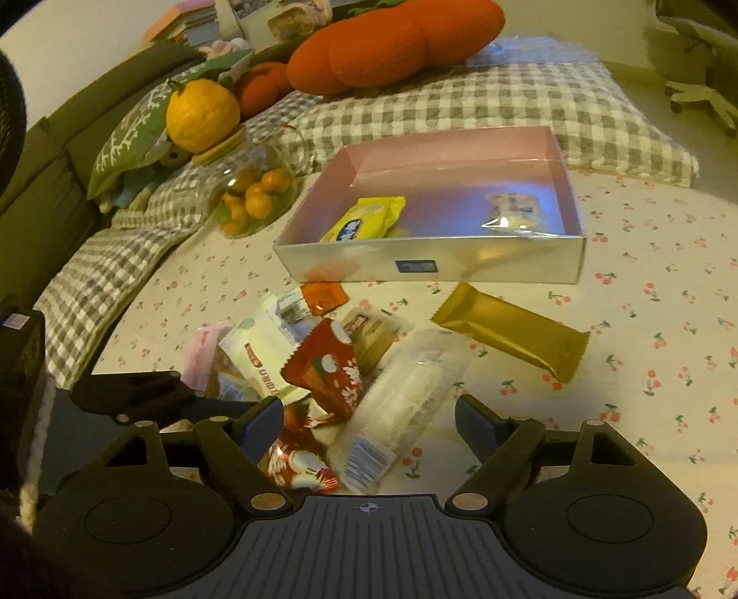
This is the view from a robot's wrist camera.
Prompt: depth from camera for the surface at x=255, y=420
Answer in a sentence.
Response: I'd estimate 102 mm.

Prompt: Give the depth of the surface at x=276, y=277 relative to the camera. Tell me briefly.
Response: Somewhere near 346 mm.

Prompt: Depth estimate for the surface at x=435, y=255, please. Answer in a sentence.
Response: Its depth is about 244 mm.

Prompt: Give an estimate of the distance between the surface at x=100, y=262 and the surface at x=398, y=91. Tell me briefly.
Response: Estimated: 543 mm.

